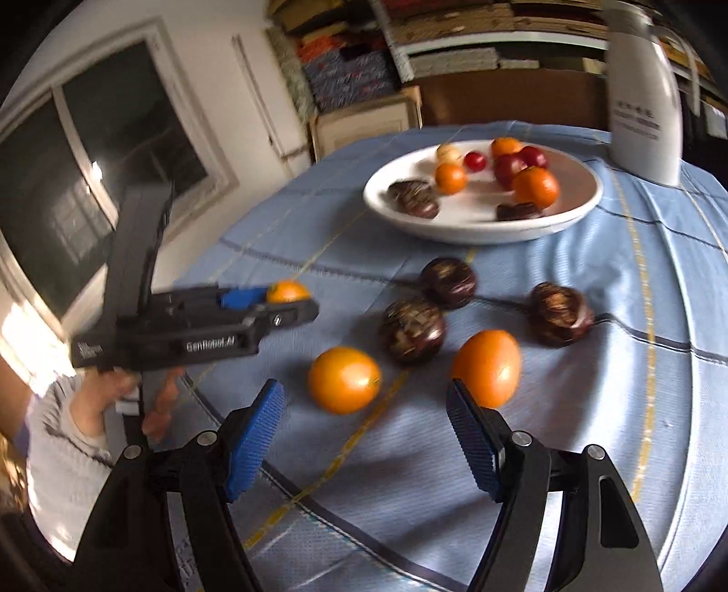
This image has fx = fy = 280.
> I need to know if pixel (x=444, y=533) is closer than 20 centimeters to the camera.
Yes.
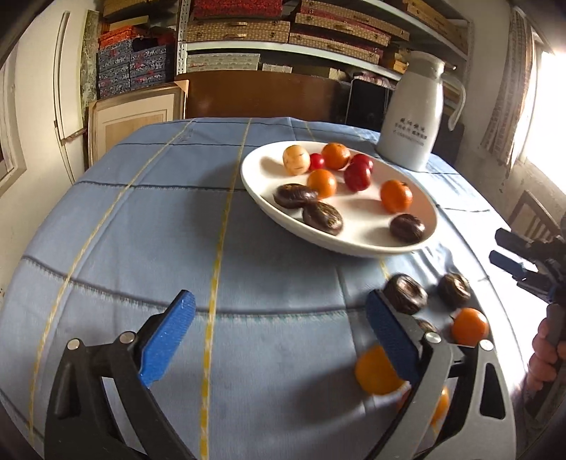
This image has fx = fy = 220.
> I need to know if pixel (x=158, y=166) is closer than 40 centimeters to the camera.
Yes.
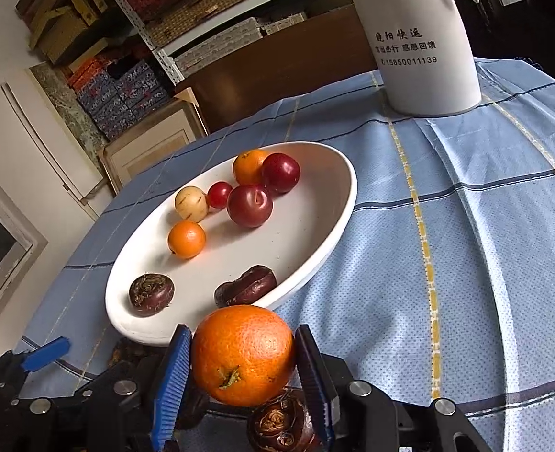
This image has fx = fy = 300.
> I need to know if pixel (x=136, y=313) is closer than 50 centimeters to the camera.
Yes.
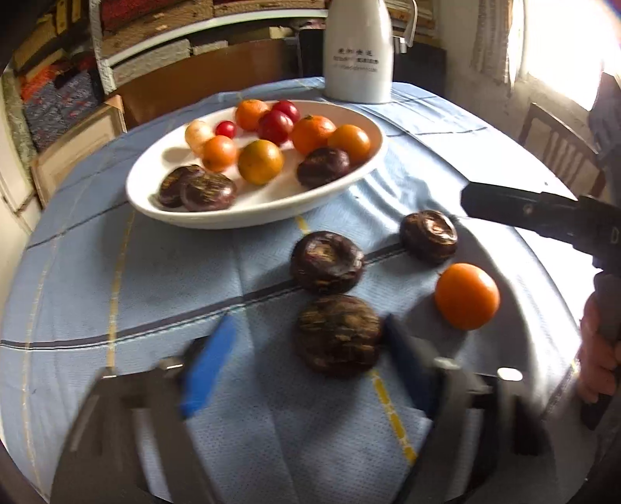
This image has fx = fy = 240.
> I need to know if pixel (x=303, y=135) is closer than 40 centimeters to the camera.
Yes.
